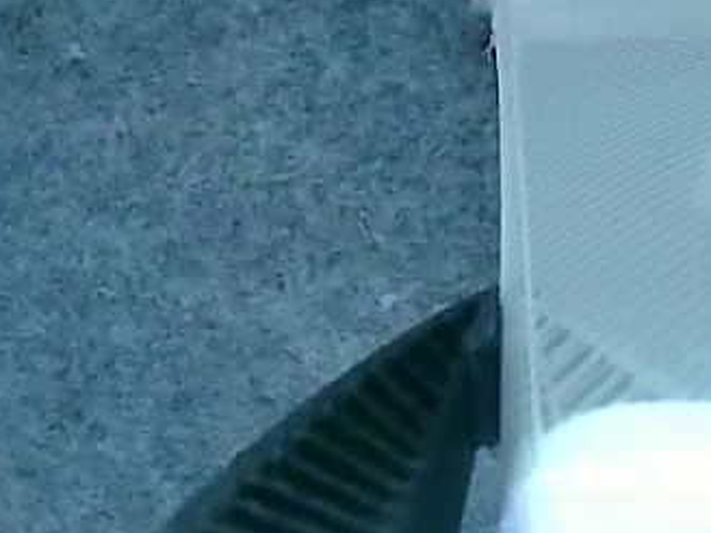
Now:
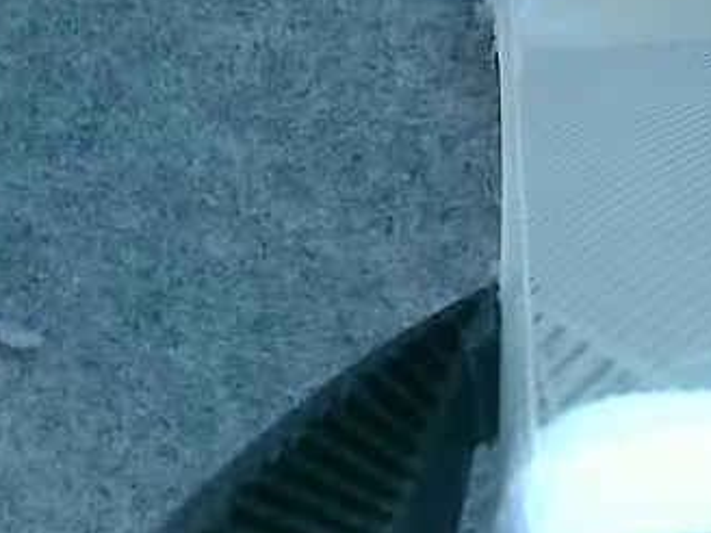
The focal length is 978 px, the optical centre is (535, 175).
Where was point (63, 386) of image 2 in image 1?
[5, 500]
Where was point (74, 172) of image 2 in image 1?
out of view
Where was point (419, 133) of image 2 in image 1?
[293, 186]
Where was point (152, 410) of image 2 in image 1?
[93, 506]
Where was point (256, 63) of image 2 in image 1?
[124, 152]
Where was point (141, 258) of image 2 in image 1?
[53, 362]
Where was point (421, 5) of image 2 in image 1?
[270, 63]
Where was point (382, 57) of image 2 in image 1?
[242, 121]
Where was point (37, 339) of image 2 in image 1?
out of view
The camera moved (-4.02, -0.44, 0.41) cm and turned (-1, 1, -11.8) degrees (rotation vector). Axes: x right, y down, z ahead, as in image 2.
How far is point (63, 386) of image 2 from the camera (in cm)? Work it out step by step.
In image 1: (5, 500)
Lens distortion: small
Without the rotation = (5, 500) rotated by (1, -1, 11.8) degrees = (-69, 367)
Shift in x = -69 - 63 = -132 px
Pixels from centre = -69 - 535 = -604 px
Depth = (focal length × move right - pixels from centre × move ahead) / shift = (978 × (-4.02) - (-604) × 0.41) / (-132) = (-3931.56 - (-247.64)) / (-132) = -3683.92 / (-132) = 27.9 cm
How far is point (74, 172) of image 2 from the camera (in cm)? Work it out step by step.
In image 1: out of view, so can't triangulate
Estimated depth ≈ 27.5 cm
